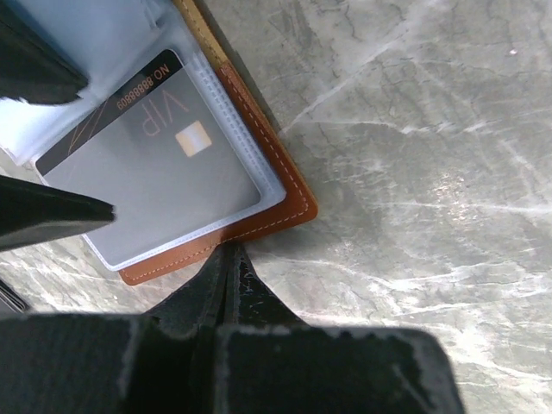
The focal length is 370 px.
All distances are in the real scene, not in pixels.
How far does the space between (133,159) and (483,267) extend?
0.403ft

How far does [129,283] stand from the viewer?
17.3 cm

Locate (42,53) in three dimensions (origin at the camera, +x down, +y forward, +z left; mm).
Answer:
(-44, 102, 67)

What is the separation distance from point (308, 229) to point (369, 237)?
0.021 meters

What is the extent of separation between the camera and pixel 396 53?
9.9cm

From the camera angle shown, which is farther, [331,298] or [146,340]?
[331,298]

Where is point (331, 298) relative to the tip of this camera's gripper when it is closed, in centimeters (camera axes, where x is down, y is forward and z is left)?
(1.8, 0.2, -3.9)

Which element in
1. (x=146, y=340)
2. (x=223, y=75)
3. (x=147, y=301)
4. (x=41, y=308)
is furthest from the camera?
(x=41, y=308)

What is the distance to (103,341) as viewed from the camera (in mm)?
31

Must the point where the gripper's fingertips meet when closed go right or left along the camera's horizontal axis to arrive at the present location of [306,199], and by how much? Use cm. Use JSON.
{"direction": "right", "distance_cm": 2.7}

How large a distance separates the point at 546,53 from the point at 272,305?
0.086 meters

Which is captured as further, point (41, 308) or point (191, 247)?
point (41, 308)

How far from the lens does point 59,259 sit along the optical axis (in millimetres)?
192

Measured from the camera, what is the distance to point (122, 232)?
146mm

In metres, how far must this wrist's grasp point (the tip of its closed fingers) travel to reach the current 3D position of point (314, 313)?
0.043

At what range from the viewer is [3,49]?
0.310 ft

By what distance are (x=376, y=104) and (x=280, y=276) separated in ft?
0.253

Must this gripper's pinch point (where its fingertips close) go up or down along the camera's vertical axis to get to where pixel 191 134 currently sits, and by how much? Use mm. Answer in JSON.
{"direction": "up", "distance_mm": 41}

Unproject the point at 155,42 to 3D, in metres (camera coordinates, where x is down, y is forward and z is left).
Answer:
(-0.048, 0.107, 0.035)

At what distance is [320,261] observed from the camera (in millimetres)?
142

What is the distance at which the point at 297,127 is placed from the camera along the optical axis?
11.7cm

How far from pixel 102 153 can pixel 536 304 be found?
156mm

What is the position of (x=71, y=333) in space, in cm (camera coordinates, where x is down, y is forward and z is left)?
(1.1, 3.1, 1.8)

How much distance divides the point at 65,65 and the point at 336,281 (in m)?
0.119

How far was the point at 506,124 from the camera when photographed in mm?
101

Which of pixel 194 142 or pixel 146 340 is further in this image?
pixel 194 142

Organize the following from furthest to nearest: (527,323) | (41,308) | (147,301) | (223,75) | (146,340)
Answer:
(41,308)
(147,301)
(527,323)
(223,75)
(146,340)
